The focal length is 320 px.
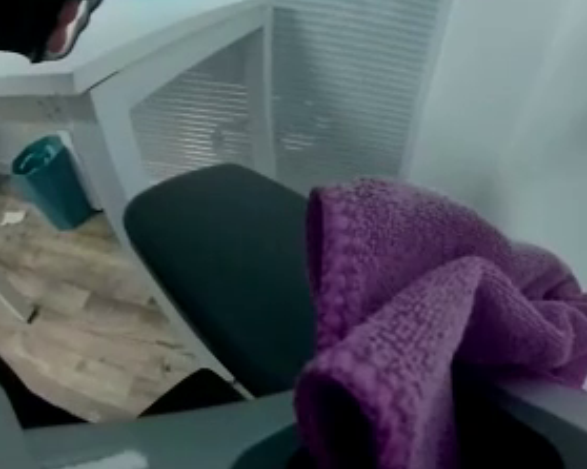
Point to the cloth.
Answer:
(440, 316)

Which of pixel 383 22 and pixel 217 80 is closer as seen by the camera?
pixel 383 22

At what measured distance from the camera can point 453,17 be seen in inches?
22.74

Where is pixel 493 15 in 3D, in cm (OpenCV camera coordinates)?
(40.6, -51.5, 52.9)

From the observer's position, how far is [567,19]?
431mm

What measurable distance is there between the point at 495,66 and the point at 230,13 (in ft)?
1.977

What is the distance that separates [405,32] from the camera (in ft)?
2.186

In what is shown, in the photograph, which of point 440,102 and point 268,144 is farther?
point 268,144

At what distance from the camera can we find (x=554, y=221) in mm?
470

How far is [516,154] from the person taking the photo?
656mm

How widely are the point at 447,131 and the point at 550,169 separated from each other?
32.9cm

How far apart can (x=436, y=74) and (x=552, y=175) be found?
1.283ft

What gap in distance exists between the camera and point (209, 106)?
104.7cm

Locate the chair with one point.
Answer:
[224,257]

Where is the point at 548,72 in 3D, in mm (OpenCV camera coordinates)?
(556, -394, 517)

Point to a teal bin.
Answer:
(47, 181)

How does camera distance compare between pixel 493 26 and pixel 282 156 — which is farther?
pixel 282 156

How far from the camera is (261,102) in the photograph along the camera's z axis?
0.875m

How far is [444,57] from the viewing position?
645 mm

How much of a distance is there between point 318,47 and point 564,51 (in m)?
0.616
